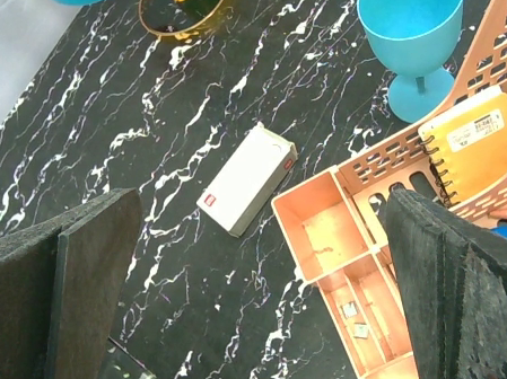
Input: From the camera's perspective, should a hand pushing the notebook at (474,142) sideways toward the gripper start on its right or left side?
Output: right
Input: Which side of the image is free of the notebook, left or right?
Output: left
